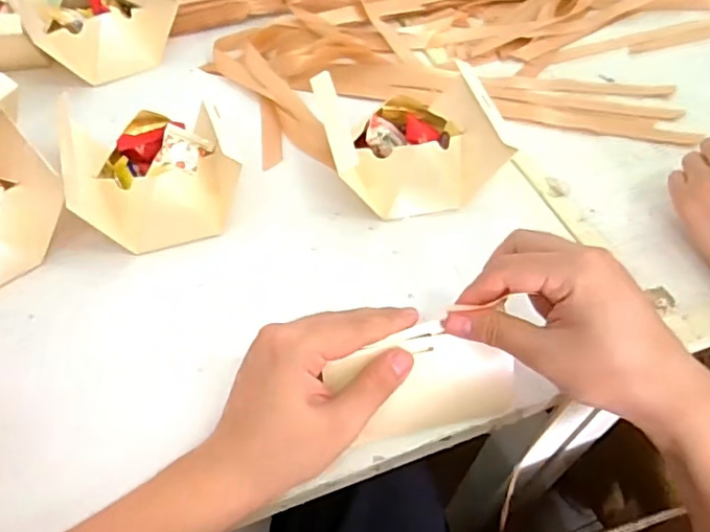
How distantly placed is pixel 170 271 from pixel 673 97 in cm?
55.6

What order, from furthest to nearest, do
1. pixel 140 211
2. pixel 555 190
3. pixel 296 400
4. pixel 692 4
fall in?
pixel 692 4
pixel 555 190
pixel 140 211
pixel 296 400

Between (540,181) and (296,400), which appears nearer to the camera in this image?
(296,400)

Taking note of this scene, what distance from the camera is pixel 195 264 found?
0.49m

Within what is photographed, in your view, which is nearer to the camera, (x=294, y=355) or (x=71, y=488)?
(x=294, y=355)

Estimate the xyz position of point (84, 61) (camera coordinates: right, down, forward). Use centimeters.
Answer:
(-28.0, -21.1, 61.6)

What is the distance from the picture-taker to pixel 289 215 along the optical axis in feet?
1.73

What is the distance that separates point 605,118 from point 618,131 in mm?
20

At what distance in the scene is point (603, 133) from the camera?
63.2 centimetres

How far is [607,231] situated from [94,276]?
439 mm

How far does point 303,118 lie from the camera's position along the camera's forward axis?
0.60 m

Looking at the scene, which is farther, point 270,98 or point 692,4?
point 692,4

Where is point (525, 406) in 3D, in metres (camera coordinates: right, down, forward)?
(0.122, 0.101, 0.423)

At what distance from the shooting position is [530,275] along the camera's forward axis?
1.165 feet

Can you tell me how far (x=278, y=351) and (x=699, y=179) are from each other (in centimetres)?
37.3

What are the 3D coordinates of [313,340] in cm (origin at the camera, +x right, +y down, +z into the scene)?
(-2.4, 4.4, 34.6)

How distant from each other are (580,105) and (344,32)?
10.65 inches

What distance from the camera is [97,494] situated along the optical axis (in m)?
0.38

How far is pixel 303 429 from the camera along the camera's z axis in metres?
0.33

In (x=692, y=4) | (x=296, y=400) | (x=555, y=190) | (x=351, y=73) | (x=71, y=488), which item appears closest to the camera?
(x=296, y=400)

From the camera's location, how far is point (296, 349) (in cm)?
33.9

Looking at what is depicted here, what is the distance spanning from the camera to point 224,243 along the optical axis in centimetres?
50.5

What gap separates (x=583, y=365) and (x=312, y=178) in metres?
0.31
